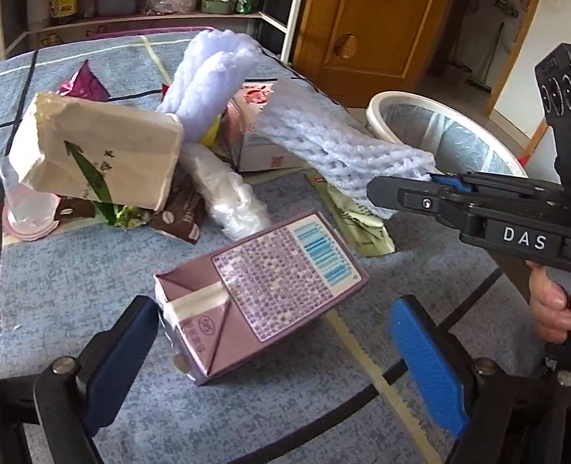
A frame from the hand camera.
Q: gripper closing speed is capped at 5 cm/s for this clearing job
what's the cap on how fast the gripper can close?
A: the gripper closing speed is capped at 5 cm/s.
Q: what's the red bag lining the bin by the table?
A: the bag lining the bin isn't red, it's a clear, pale plastic one.
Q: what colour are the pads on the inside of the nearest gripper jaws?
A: the pads are blue.
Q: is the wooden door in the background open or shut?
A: looks open
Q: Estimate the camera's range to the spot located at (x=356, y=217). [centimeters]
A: 20.0
